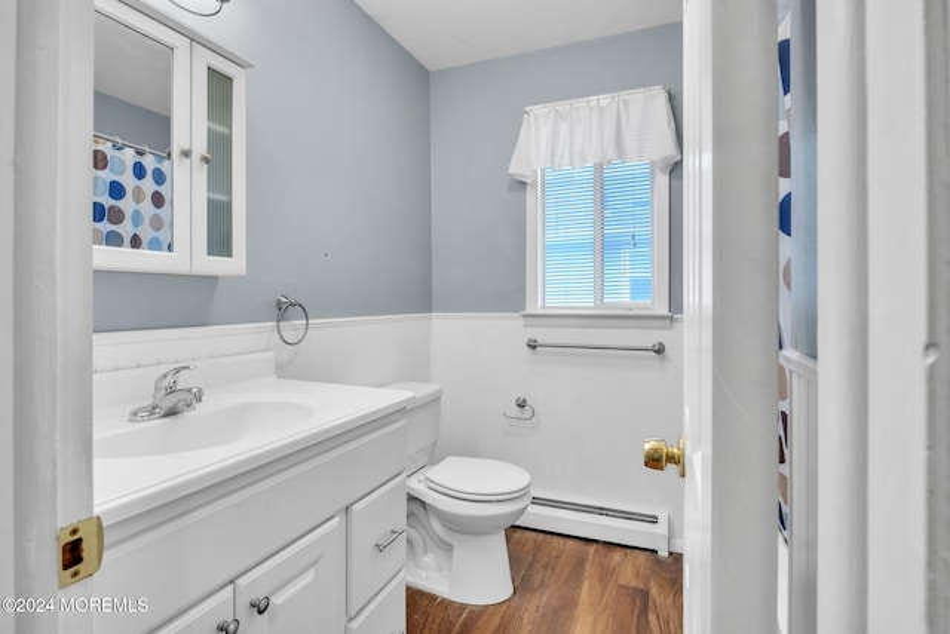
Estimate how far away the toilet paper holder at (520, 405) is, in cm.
244.9
